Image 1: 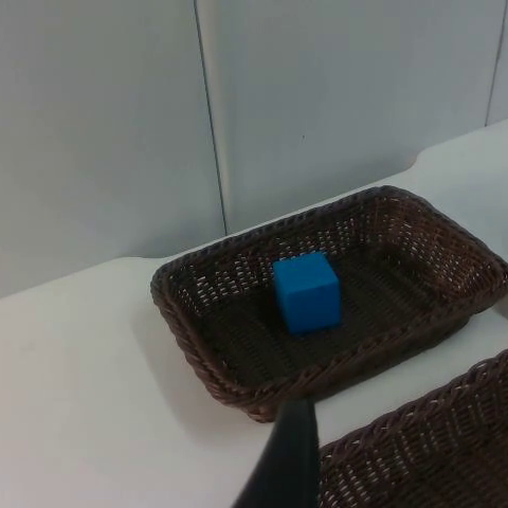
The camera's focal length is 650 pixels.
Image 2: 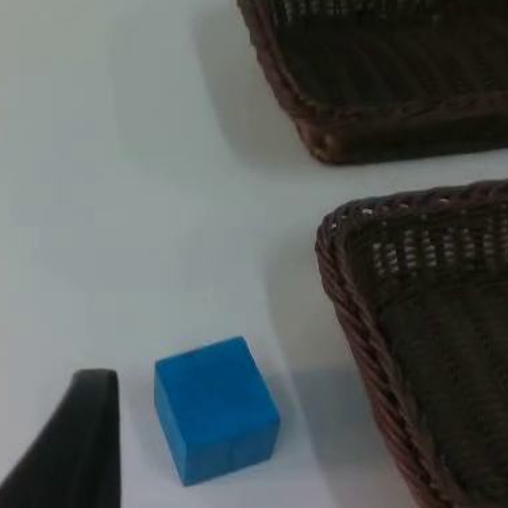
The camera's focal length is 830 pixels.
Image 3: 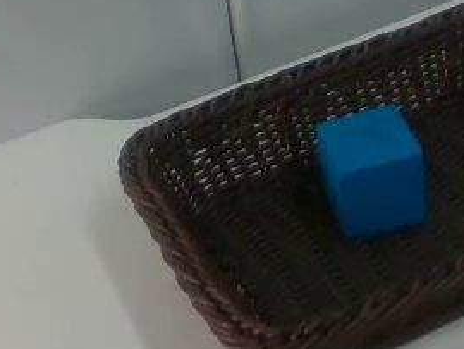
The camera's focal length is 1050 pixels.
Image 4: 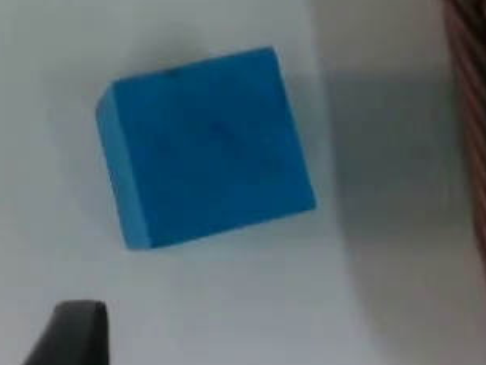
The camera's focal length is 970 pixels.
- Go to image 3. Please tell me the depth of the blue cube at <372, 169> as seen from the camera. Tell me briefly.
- About 56.9 cm from the camera.
